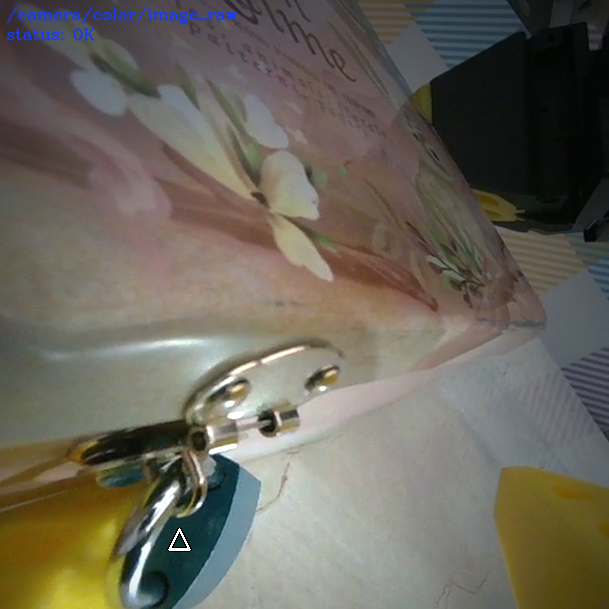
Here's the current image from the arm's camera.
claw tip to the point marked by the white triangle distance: 1 inch.
